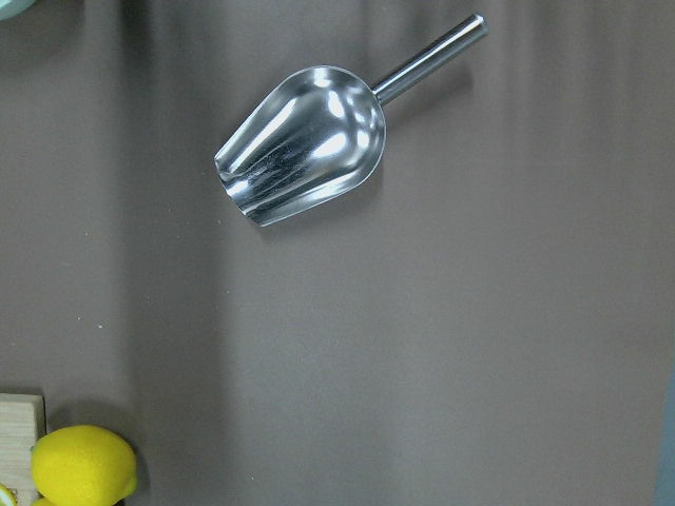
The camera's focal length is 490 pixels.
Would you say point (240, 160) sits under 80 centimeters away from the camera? Yes
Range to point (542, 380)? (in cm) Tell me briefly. It's 44.8 centimeters away.
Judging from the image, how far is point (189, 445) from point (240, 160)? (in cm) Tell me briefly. Roughly 26.6 centimeters in a straight line.
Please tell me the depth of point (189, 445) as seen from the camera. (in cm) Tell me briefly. That's 45.1 centimeters.
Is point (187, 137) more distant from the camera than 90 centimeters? No
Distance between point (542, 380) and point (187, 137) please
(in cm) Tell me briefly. Estimated: 38.3 centimeters.
